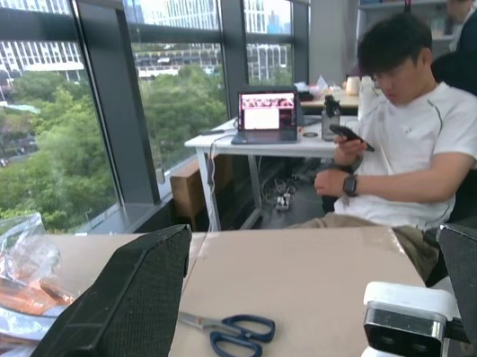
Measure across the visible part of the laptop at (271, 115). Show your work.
True span ≈ 25.9 cm
Endpoints: (238, 115), (296, 115)
Span in the image = 296 - 238 = 58 px
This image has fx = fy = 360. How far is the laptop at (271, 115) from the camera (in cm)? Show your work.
Distance from the camera = focal length * true span / span in the image = 360 * 25.9 / 58 = 160.8 cm
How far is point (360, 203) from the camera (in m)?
1.052
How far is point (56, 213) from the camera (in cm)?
120.2
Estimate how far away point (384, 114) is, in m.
1.136
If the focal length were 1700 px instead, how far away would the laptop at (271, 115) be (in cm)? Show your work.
Distance from the camera = focal length * true span / span in the image = 1700 * 25.9 / 58 = 759.1 cm
